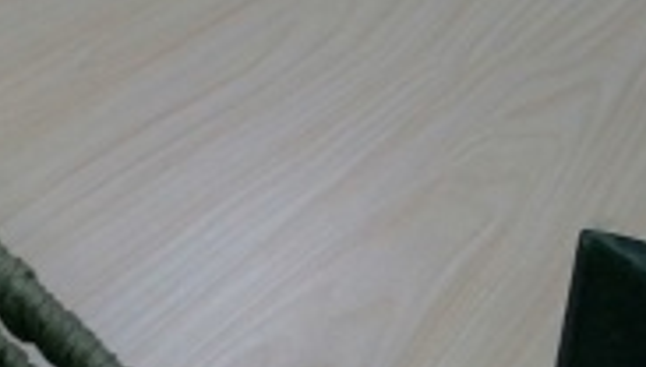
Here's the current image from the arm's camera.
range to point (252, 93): 37.0 centimetres
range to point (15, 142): 31.8 centimetres
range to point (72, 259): 28.4 centimetres
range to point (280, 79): 38.1 centimetres
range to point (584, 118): 40.9 centimetres
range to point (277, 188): 33.1 centimetres
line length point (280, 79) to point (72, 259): 14.6 centimetres
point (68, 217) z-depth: 29.8 centimetres
